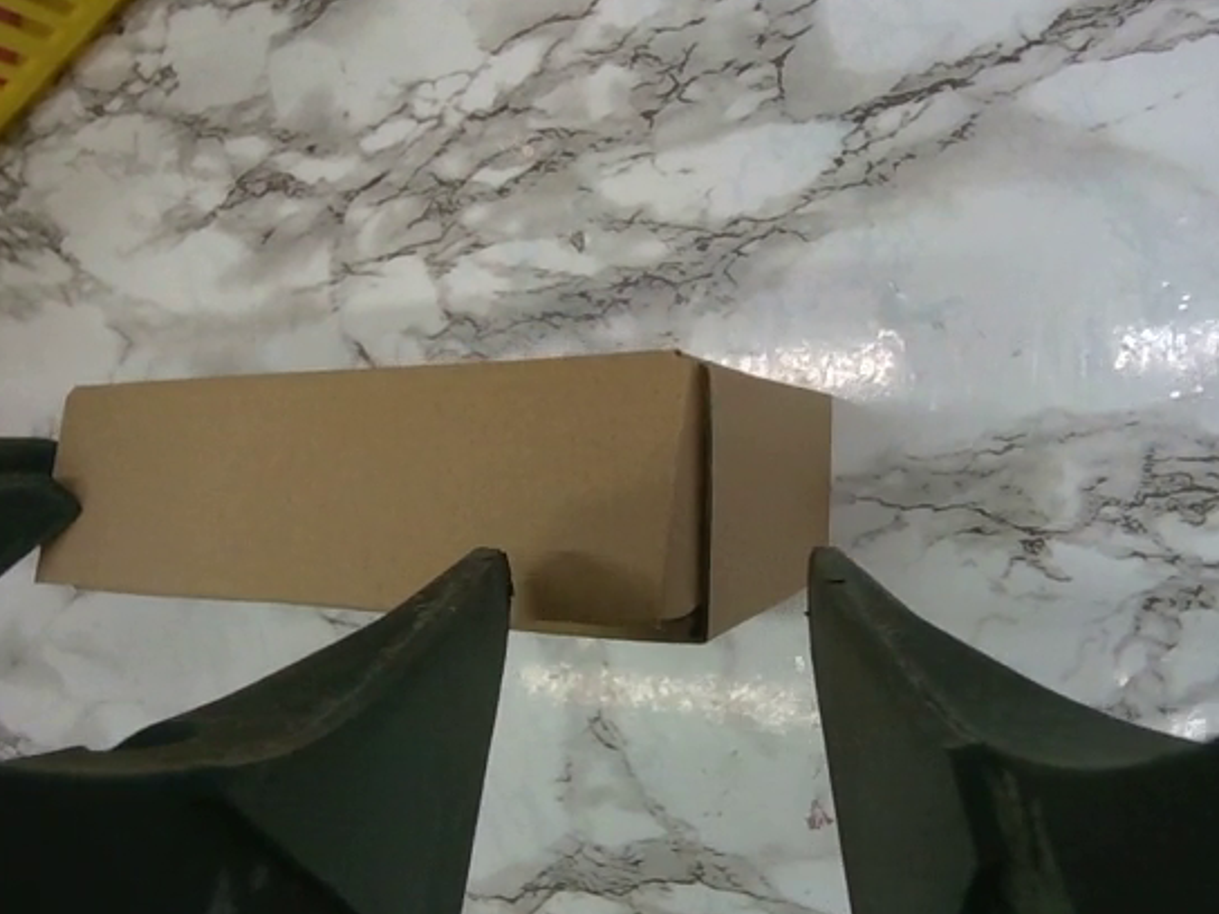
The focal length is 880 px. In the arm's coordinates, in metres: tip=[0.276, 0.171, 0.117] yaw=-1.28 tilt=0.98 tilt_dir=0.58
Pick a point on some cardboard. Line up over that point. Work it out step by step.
Cardboard: pixel (648, 485)
Spot straight below the gripper: (657, 570)
Gap right in the picture ≈ -0.002 m
Gap up in the picture ≈ 0.014 m
Picture right, in the arm's axes = (cos(yaw), sin(yaw)) = (cos(-1.28), sin(-1.28)) = (0.287, -0.958)
Picture up, in the arm's axes = (-sin(yaw), cos(yaw)) = (0.958, 0.287)
Move = gap right × picture right + gap up × picture up = -0.002 × (0.287, -0.958) + 0.014 × (0.958, 0.287) = (0.013, 0.006) m
Goal = tip + move = (0.276, 0.171) + (0.013, 0.006) = (0.289, 0.177) m
Distance to move = √(0.013² + 0.006²) = 0.014 m
Lined up before the move (within 0.02 m)? 0.014 < 0.02, so yes
